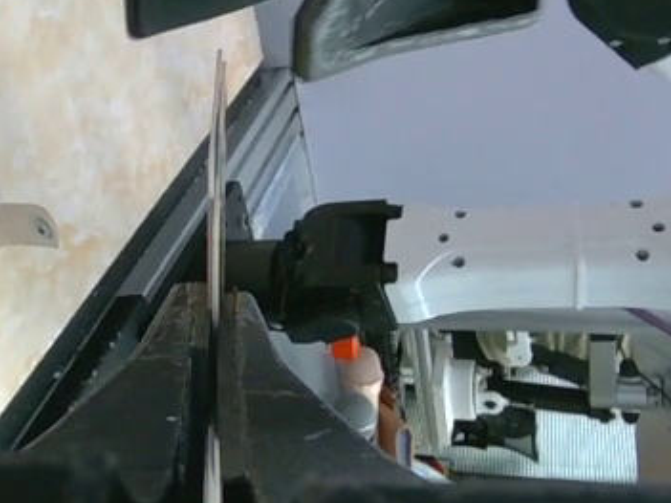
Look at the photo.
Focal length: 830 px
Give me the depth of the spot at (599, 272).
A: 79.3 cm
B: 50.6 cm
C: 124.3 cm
B
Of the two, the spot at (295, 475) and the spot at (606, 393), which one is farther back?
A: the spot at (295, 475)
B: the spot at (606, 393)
B
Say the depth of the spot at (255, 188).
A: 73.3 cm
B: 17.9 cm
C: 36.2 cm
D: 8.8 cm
A
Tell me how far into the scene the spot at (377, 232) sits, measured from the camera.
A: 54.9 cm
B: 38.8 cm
A
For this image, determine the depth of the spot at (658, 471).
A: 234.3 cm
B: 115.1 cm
B
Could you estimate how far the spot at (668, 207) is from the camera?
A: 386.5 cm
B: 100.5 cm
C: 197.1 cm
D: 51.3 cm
D
